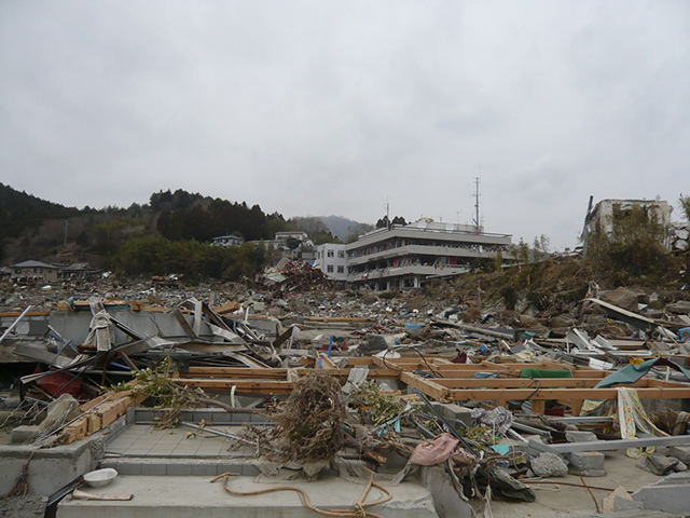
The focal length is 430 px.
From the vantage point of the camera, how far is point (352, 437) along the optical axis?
3.37m

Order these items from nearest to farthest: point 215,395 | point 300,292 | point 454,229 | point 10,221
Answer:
point 215,395
point 300,292
point 454,229
point 10,221

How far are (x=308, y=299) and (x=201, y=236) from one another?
40.1 meters

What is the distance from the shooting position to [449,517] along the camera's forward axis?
9.64 feet

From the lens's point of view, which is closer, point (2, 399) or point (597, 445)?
point (597, 445)

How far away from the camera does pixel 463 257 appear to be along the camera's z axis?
43.7 metres

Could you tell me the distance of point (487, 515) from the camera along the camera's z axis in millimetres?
2963

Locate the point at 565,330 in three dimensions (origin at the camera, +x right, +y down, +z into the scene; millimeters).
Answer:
(6800, 2211, 13195)

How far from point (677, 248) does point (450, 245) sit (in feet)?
80.5

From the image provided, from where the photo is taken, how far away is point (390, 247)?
147 ft

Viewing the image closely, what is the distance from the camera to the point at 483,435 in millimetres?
3881

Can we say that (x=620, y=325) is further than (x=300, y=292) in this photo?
No

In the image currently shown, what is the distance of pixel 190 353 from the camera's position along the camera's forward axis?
582cm

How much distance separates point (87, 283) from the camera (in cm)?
4284

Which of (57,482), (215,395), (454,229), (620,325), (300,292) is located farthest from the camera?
(454,229)

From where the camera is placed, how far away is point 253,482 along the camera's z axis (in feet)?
9.66

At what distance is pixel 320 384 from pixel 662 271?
821 inches

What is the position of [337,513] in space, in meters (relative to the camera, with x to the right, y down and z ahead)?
(-0.04, 1.52, 2.56)

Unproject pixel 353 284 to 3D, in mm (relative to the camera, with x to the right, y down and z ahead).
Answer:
(961, 3011, 50844)

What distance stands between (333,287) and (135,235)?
39.2 m

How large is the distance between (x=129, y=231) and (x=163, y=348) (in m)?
69.6

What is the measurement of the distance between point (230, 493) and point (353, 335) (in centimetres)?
1226

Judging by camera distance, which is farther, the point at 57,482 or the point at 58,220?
the point at 58,220
